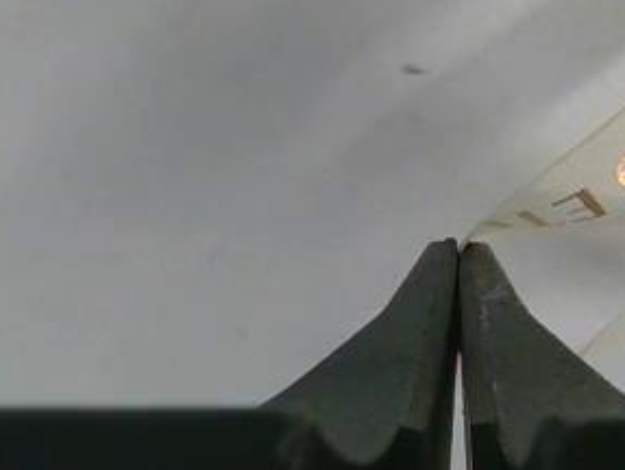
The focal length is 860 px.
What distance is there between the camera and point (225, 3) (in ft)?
0.777

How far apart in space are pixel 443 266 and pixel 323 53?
0.406ft

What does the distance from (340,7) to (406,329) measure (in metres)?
0.147

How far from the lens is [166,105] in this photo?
0.255 metres

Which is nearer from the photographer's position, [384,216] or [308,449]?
[308,449]

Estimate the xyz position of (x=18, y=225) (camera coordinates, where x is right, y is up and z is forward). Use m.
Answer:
(-0.090, 0.004, 0.286)

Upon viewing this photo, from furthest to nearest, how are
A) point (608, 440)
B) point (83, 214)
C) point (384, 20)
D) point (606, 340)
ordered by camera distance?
point (83, 214)
point (606, 340)
point (384, 20)
point (608, 440)

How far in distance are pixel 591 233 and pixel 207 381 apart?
13.5 cm

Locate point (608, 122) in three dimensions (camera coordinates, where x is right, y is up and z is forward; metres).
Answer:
(0.080, 0.030, 0.220)

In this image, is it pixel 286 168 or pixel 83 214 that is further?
pixel 83 214

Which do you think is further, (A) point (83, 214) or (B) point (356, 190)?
(A) point (83, 214)

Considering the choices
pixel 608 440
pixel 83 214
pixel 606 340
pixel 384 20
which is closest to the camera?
pixel 608 440

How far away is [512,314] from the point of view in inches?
4.10

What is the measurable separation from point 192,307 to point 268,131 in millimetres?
66

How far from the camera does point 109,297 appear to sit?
0.948 ft

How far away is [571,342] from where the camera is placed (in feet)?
0.831

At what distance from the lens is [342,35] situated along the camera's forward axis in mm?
232

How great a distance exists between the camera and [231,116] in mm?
251

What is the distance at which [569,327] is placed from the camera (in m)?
0.251

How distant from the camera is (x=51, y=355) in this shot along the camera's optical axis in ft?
1.001

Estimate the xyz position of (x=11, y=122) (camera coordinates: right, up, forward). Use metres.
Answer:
(-0.088, 0.034, 0.270)

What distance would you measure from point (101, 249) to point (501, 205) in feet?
0.413
